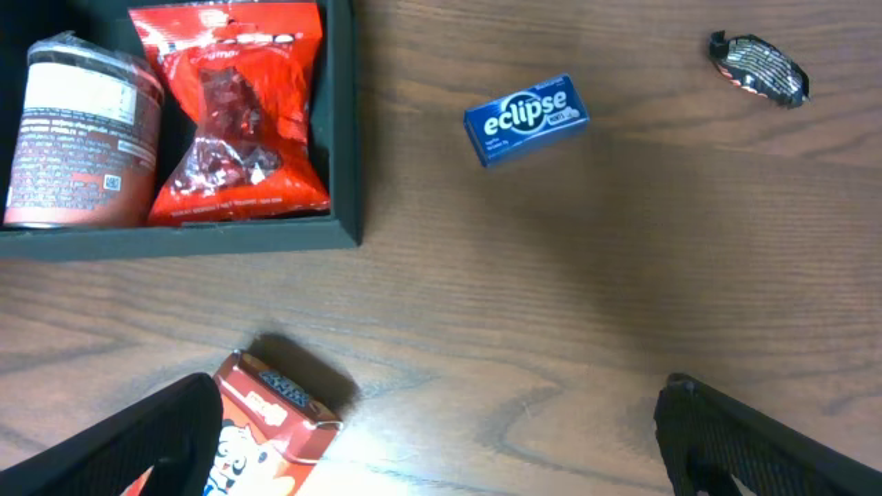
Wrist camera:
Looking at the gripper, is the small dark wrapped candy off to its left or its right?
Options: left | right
right
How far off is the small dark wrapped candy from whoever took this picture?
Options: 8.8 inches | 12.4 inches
12.4 inches
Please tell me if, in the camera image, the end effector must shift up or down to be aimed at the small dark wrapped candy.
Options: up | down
up
